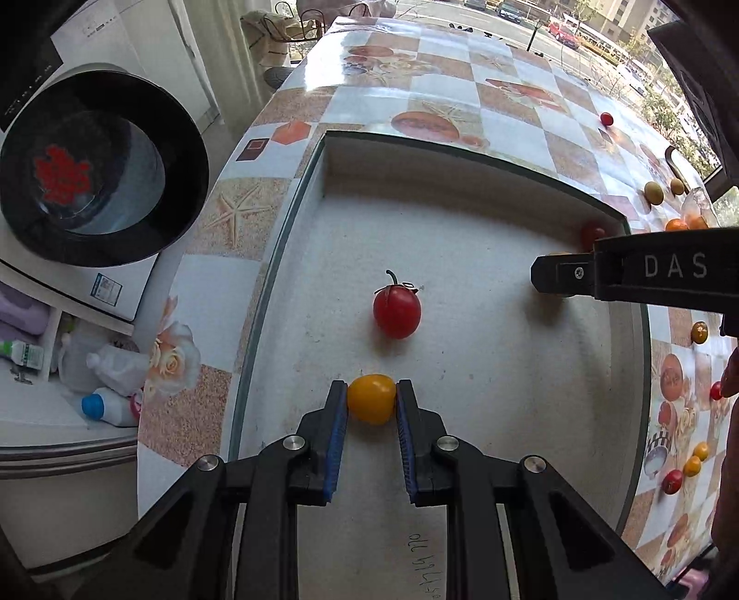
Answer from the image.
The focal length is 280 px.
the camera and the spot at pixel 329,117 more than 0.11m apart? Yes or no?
yes
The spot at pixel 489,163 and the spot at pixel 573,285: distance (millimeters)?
83mm
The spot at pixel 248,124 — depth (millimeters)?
822mm
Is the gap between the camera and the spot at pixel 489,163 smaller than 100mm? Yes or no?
no
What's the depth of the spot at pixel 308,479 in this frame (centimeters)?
6.7cm
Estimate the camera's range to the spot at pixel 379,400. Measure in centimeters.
11.2cm
